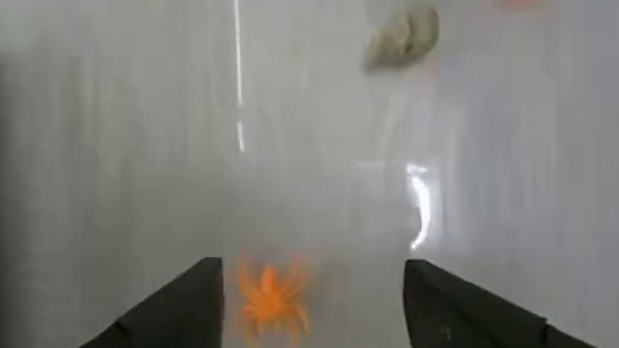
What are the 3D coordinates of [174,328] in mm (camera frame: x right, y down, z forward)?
(-19, 22, 70)

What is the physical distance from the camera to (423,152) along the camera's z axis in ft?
0.537

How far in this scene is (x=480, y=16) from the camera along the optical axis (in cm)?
16.8

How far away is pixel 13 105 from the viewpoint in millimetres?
164

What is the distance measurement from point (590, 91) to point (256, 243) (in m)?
0.115

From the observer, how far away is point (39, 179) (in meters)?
0.161

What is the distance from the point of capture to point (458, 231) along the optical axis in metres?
0.161

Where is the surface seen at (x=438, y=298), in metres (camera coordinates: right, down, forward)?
(0.022, 0.022, 0.089)

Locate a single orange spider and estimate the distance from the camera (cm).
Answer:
(273,297), 15.8 cm

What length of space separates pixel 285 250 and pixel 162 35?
8.2 centimetres

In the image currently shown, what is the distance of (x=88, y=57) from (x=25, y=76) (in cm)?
2.3

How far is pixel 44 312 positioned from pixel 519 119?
6.46 inches

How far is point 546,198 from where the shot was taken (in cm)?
16.3

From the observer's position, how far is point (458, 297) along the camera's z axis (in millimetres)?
87

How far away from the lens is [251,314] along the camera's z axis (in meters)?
0.158
